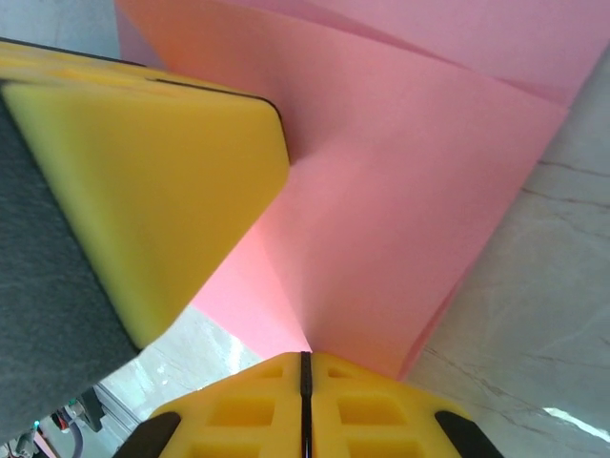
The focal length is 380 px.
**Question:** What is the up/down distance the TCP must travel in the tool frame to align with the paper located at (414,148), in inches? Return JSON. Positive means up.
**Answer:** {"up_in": 2}

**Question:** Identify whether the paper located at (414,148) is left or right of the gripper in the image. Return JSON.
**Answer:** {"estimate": "right"}

